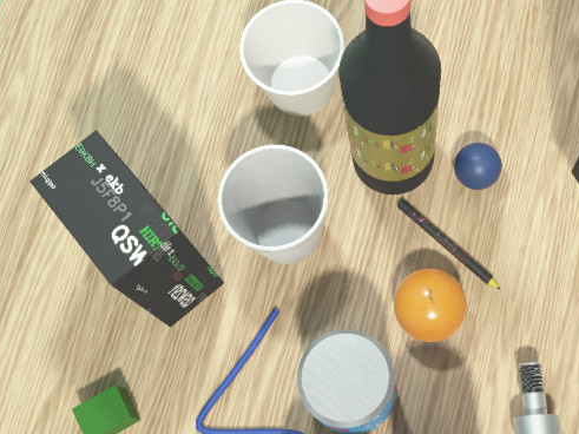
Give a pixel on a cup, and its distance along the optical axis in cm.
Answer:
[275,203], 87.1 cm

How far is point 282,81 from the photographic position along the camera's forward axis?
0.904 m

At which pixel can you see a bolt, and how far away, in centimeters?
(534,407), 77.0 centimeters

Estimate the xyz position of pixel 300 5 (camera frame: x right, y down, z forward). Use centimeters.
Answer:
(0.9, -18.8, 84.1)

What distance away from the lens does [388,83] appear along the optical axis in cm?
66.1

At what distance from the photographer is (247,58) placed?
0.839m

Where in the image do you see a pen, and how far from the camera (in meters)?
[447,243], 0.837 meters

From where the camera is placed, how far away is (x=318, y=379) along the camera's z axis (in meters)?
0.716

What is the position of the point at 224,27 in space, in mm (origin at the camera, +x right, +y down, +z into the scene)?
(-63, -185, 932)

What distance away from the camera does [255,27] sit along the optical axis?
0.846 m

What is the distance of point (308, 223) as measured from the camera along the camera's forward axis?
2.829 ft

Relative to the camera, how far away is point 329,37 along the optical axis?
855 mm

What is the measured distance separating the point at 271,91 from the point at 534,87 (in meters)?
0.253

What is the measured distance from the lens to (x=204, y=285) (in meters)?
0.827
